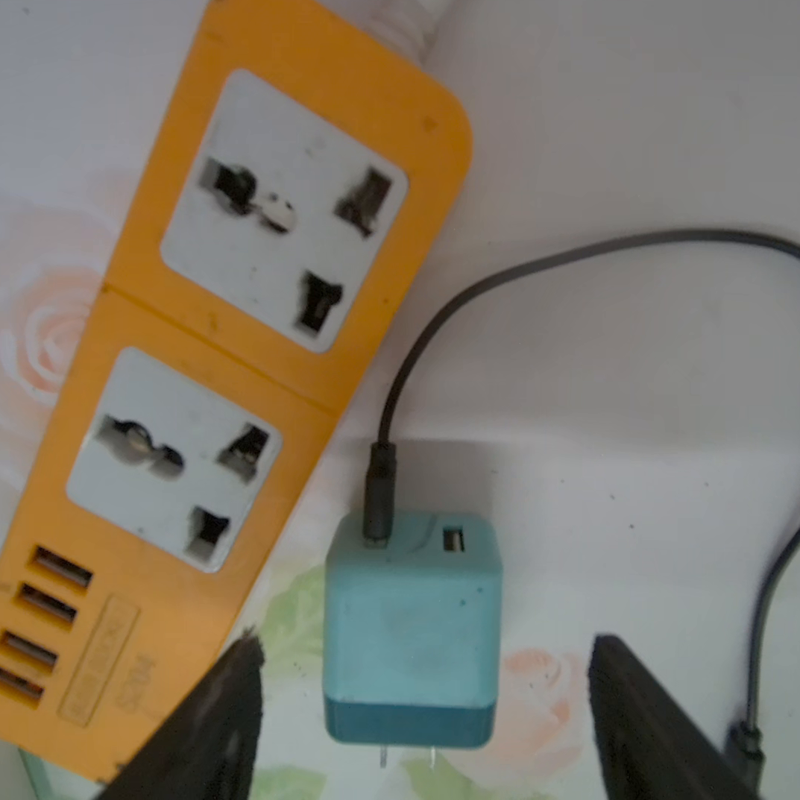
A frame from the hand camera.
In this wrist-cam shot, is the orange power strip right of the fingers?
nope
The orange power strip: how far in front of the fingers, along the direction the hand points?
roughly 2.5 cm
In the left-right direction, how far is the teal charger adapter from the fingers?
left by 0.4 cm
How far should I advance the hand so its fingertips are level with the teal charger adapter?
roughly 1.2 cm
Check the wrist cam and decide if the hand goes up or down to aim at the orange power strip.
up
